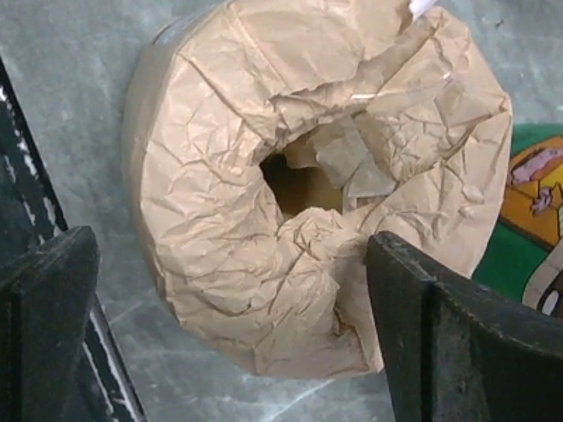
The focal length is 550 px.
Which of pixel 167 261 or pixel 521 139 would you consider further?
pixel 521 139

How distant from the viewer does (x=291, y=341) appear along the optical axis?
5.61 inches

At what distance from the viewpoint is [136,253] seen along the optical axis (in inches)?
9.99

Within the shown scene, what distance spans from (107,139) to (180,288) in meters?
0.132

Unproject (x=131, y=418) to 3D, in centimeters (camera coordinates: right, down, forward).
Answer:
(-7.3, 10.0, 26.9)

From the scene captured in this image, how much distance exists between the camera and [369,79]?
5.54 inches

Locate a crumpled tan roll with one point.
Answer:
(301,205)

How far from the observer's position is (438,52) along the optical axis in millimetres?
141

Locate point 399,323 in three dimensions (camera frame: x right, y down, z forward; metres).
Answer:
(0.025, 0.024, 0.123)

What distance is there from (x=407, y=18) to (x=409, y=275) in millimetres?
64

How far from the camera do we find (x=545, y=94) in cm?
28.3

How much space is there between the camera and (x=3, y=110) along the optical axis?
22.6 centimetres

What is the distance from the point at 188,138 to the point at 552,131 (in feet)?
0.641

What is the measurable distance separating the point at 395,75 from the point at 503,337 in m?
0.082

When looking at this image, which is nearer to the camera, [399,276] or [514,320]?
[514,320]

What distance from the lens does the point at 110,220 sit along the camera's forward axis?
0.248m

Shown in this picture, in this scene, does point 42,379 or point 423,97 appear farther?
point 423,97

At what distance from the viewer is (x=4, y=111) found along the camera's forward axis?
0.226 metres
